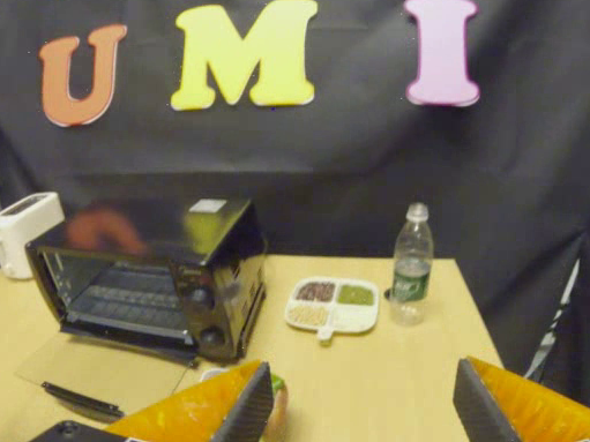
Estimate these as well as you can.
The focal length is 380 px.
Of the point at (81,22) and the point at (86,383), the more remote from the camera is the point at (81,22).
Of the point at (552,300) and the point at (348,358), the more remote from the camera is the point at (552,300).
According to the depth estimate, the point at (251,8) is 73.6 centimetres from the camera.
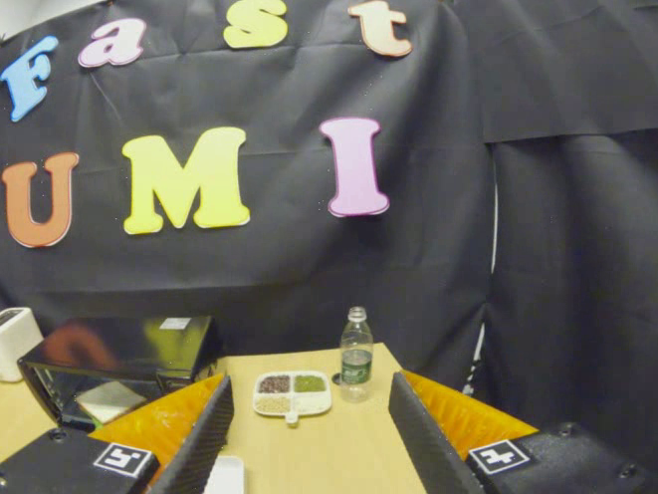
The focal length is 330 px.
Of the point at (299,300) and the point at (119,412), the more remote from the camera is the point at (299,300).
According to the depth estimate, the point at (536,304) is 69.6 centimetres from the camera.
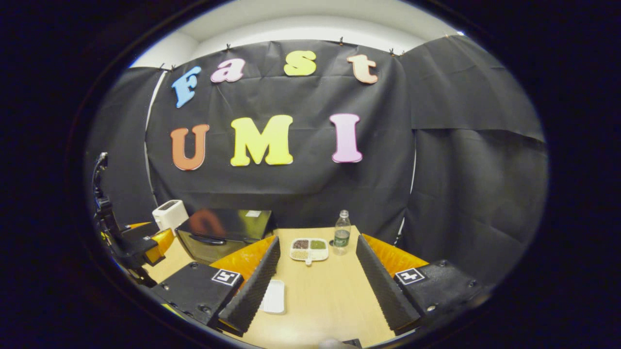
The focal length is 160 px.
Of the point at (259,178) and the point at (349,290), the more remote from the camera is the point at (259,178).
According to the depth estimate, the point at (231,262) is 8.7 centimetres from the camera.
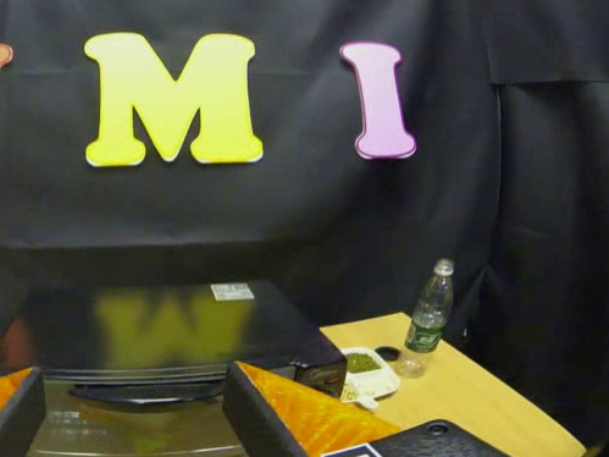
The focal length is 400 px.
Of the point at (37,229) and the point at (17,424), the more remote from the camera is the point at (37,229).
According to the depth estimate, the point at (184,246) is 67.2 centimetres from the camera.
